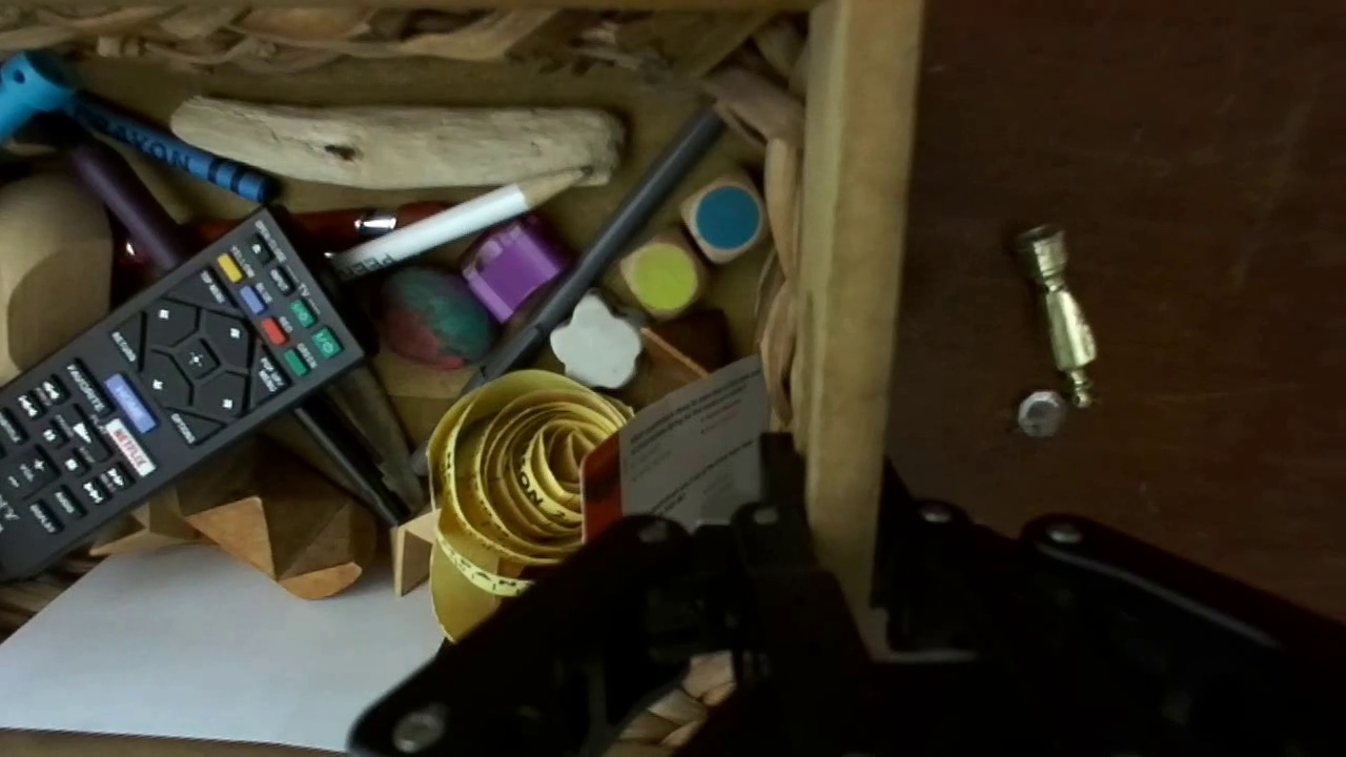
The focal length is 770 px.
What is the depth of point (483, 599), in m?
0.20
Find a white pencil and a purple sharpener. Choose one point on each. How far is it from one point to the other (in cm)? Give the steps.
White pencil: pixel (451, 225), depth: about 20.6 cm
Purple sharpener: pixel (515, 263), depth: about 21.1 cm
Offset in the image plane: about 1.9 cm
Depth offset = 21.1 - 20.6 = 0.5 cm
Total distance = sqrt(offset in the image plane^2 + depth offset^2) = sqrt(1.9^2 + 0.5^2) = 2.0 cm
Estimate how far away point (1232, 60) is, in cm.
19.1
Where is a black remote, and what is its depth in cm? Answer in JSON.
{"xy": [168, 390], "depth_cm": 20.9}
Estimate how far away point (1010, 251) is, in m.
0.21
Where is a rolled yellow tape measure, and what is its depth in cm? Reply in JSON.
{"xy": [526, 474], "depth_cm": 21.2}
